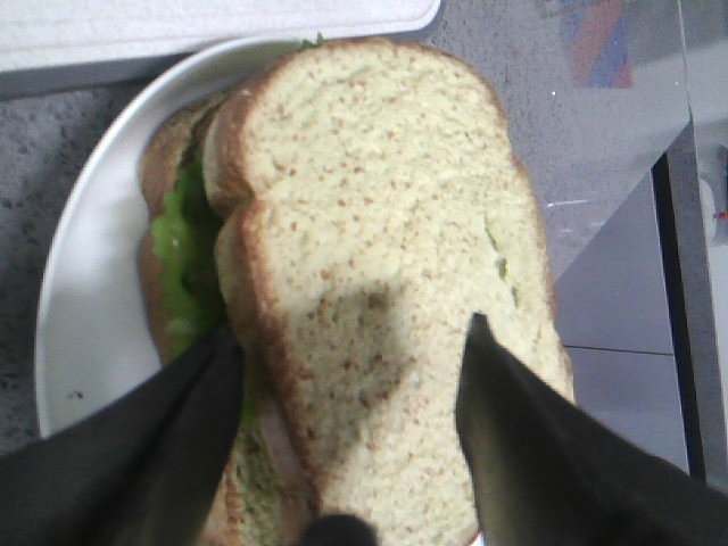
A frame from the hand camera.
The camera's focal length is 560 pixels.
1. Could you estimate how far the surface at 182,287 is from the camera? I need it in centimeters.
Approx. 14.1 cm
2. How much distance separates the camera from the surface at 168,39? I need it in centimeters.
Approx. 15.9 cm
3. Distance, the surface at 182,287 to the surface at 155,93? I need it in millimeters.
Approx. 49 mm
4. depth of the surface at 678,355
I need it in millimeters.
Approx. 944 mm
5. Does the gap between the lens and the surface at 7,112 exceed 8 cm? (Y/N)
Y
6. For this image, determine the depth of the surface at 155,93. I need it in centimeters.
Approx. 13.9 cm
